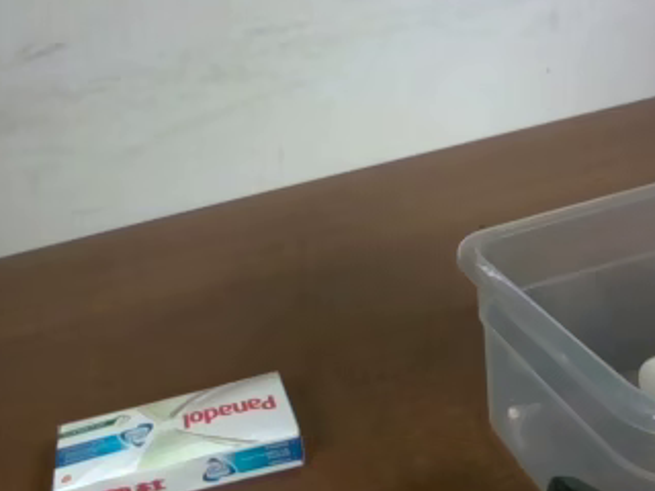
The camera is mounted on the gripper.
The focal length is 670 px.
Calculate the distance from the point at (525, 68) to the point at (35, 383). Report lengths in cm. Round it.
52 centimeters

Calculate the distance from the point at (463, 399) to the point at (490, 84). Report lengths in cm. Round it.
39 centimeters

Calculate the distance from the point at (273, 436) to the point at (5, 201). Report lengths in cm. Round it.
40 centimeters

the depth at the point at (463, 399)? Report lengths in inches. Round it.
14 inches

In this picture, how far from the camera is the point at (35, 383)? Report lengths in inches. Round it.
16 inches

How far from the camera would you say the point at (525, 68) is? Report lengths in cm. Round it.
67 centimeters

